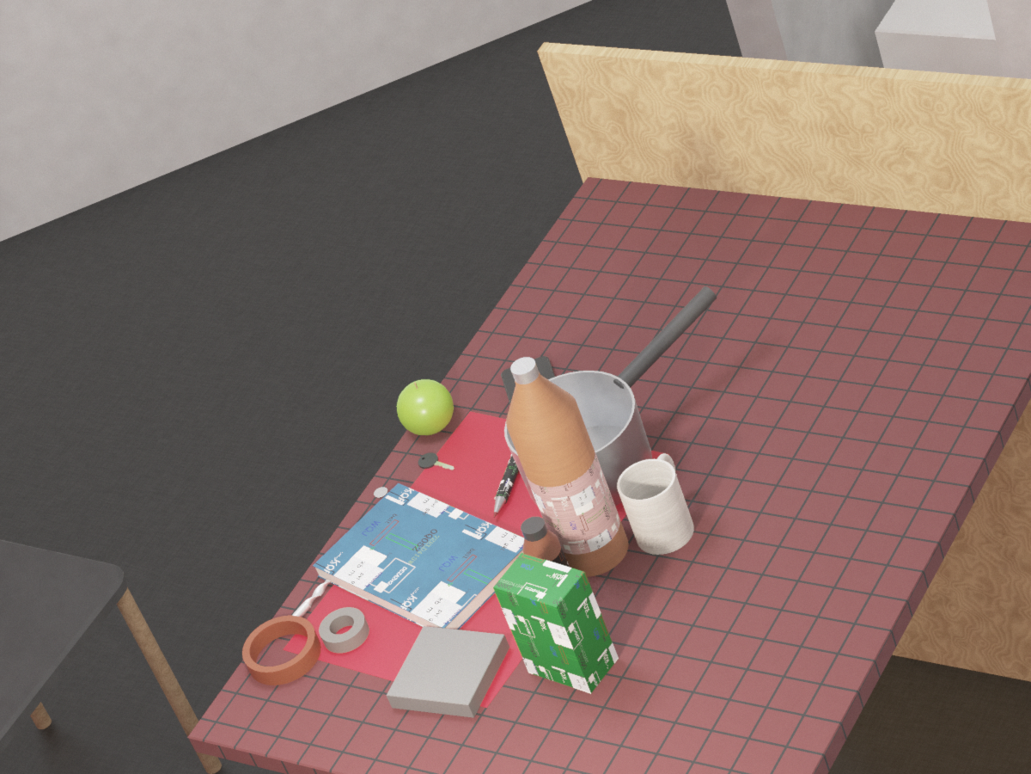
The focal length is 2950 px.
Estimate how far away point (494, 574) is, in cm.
363.0
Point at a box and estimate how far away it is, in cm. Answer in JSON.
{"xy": [448, 672], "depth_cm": 352.1}
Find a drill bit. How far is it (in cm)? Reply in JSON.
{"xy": [309, 601], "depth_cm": 371.2}
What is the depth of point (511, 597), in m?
3.413
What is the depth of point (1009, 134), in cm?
377.6
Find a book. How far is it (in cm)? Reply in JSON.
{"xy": [421, 559], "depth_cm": 369.0}
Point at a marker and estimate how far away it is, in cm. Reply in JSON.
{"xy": [505, 485], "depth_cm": 375.5}
